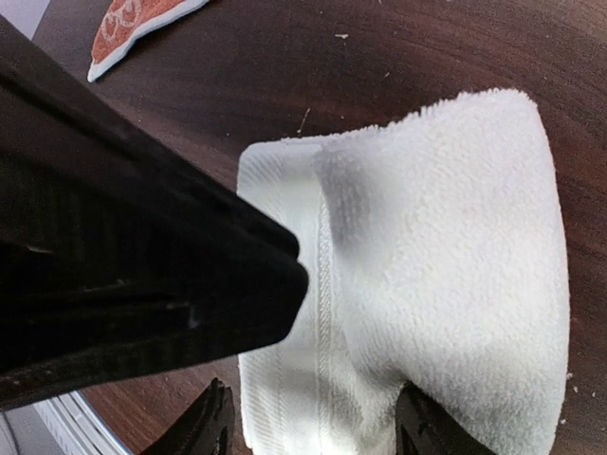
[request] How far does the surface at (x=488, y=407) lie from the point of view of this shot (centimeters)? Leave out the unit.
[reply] 6.5
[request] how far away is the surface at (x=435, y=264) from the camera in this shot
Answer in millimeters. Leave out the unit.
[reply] 73
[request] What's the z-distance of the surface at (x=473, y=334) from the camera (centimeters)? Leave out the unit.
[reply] 6.7
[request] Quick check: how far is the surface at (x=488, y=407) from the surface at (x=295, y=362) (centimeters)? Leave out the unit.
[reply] 6.7
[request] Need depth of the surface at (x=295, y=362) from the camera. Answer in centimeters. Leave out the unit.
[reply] 10.7
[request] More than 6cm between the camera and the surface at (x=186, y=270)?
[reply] No.
